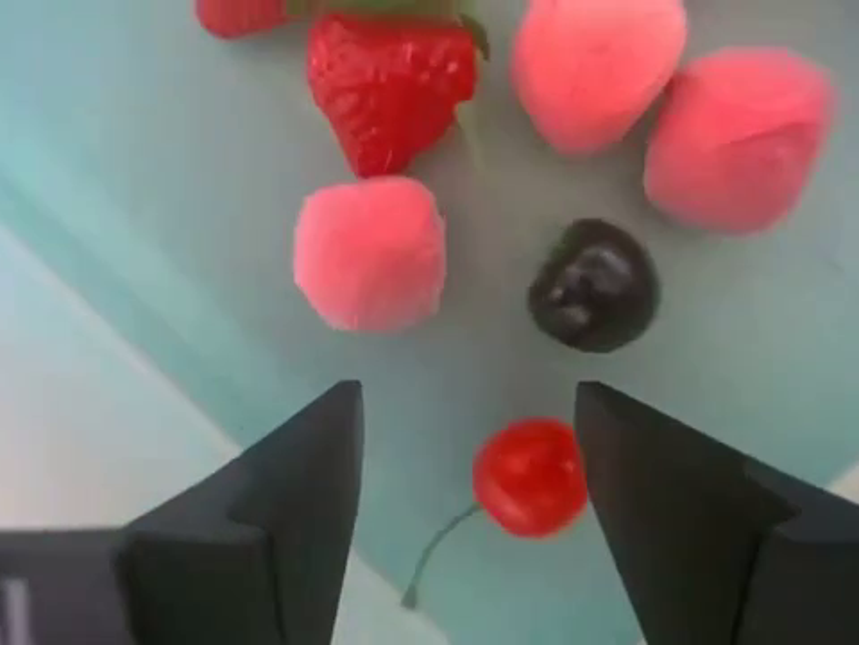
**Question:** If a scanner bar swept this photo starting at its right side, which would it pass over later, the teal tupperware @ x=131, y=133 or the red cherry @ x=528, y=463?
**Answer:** the teal tupperware

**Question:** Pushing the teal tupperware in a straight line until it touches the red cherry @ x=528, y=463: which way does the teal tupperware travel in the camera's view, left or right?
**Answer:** right

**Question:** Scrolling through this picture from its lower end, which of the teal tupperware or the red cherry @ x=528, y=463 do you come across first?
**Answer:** the red cherry

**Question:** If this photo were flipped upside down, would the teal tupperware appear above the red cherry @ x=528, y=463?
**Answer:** no

